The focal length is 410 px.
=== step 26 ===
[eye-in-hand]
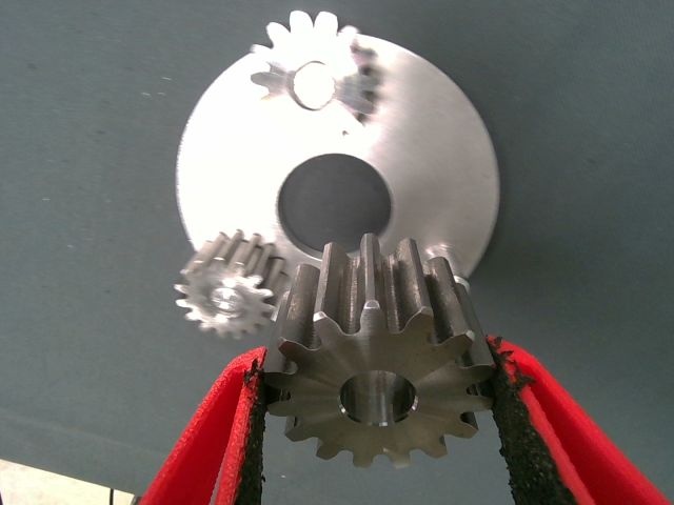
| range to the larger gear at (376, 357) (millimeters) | 80 |
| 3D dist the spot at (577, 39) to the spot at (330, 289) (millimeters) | 140 |
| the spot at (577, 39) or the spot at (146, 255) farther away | spot at (146, 255) |
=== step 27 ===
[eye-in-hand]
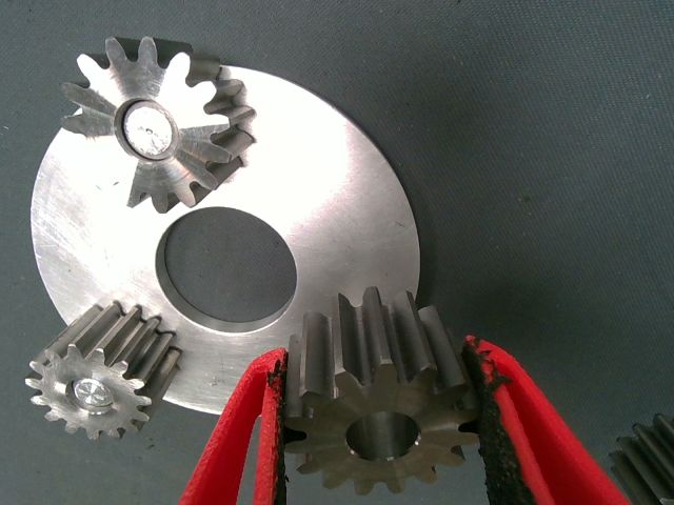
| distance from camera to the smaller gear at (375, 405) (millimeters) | 80 |
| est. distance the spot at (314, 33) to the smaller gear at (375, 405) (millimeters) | 105 |
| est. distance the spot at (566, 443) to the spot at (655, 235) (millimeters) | 122 |
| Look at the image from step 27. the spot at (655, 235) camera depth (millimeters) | 148 |
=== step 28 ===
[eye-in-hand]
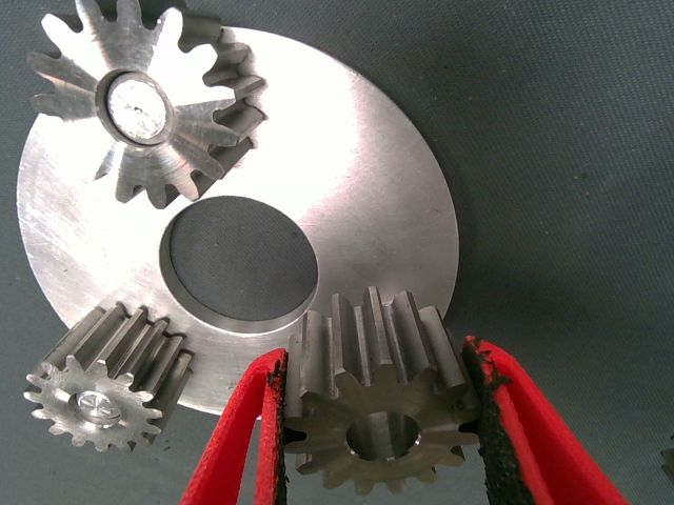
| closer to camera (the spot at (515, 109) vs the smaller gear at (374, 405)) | smaller gear at (374, 405) |
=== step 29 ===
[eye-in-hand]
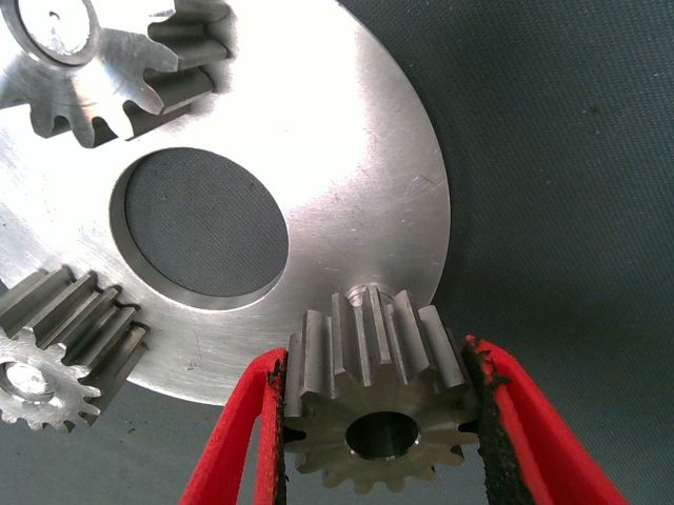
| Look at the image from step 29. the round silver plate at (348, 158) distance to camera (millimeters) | 101 |
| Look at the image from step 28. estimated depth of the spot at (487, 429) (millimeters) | 79 |
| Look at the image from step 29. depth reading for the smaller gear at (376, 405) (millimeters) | 80 |
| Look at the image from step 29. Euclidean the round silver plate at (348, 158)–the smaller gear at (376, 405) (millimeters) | 58 |
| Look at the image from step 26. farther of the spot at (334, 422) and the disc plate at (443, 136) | disc plate at (443, 136) |
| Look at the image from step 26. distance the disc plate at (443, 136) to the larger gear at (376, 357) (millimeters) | 108 |
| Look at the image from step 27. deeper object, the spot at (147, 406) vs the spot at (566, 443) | spot at (147, 406) |
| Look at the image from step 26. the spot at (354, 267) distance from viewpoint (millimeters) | 97 |
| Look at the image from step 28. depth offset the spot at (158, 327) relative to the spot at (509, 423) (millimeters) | 63 |
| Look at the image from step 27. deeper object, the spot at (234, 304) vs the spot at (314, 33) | spot at (234, 304) |
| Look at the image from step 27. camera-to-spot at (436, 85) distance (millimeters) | 127 |
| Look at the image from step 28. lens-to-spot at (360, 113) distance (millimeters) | 107 |
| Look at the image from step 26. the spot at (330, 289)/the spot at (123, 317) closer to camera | spot at (330, 289) |
